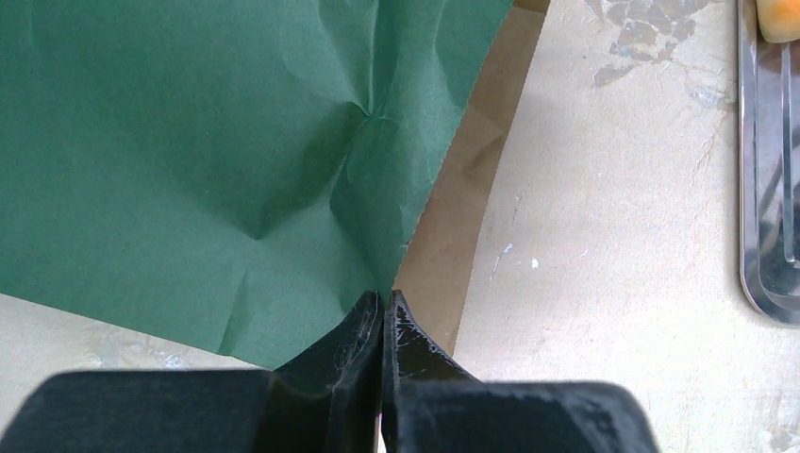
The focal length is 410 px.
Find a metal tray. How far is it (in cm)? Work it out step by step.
Location: (768, 60)
Edges: (769, 43), (771, 317)
Apparent span = sqrt((771 - 769)**2 + (317 - 43)**2) = 274 px
Actual span ~ 20.3 cm
Depth = focal length * actual span / apparent span = 410 * 20.3 / 274 = 30.4 cm
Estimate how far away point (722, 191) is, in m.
0.30
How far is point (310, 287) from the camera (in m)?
0.26
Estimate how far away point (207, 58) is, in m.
0.23
